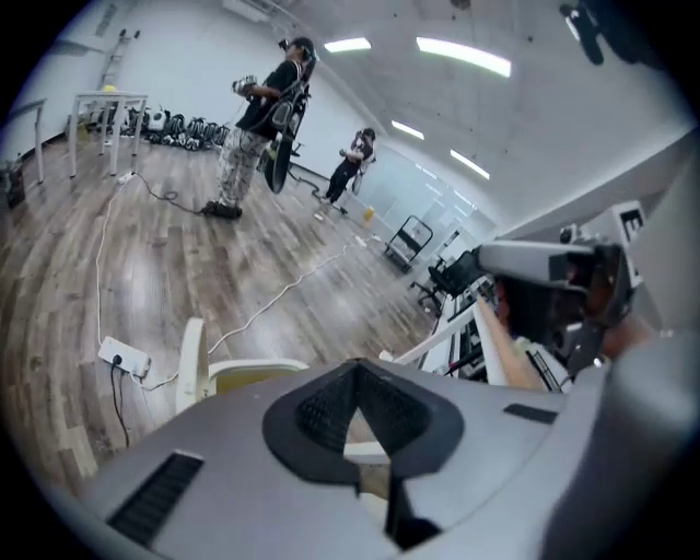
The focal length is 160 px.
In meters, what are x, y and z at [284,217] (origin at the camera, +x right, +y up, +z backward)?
(-0.819, 0.733, -1.823)

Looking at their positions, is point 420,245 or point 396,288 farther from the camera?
point 420,245

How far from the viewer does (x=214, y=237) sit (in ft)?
3.21

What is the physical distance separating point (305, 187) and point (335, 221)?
142.9cm

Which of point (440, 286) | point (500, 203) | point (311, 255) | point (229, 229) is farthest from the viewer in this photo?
point (500, 203)

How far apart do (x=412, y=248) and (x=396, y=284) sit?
0.84m

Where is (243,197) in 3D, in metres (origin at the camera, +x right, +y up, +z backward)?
(-0.966, 0.711, -1.208)

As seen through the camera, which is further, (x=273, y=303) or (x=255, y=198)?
(x=255, y=198)

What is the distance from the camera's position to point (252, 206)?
1.57 meters

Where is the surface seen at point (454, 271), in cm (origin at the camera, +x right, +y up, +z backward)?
(162.4, 10.6, -242.4)

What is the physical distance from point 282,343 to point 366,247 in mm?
2181

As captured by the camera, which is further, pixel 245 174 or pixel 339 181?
pixel 339 181

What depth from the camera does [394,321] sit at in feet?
5.30

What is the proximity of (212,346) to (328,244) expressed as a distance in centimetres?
159.6

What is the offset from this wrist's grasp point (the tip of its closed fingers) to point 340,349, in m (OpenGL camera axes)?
(-0.090, -0.402, -0.894)

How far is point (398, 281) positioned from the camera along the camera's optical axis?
245.9 centimetres

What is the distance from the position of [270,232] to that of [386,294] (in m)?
1.42

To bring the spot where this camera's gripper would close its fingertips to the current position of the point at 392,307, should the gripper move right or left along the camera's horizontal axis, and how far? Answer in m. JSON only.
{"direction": "right", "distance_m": 0.415}

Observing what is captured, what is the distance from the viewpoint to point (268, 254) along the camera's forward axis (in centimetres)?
122.1

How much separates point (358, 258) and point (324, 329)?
1308mm

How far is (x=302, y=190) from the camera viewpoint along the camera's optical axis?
306.0 centimetres

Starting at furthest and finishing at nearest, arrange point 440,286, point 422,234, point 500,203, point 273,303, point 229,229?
point 500,203 > point 422,234 > point 440,286 > point 229,229 > point 273,303

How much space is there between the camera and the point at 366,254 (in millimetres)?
2487

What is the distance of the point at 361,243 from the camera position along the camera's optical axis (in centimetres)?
270.5

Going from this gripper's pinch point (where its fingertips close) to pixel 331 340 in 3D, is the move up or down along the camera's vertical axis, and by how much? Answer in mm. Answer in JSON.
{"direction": "down", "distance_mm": 347}

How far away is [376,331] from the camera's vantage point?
134.2cm

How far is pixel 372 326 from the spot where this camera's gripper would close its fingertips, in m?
1.30
